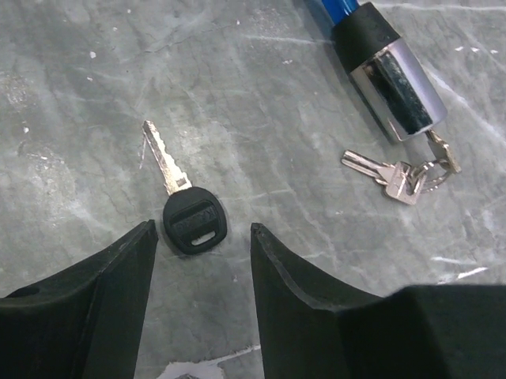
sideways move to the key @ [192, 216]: Left 4 mm.
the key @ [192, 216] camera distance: 148 mm.
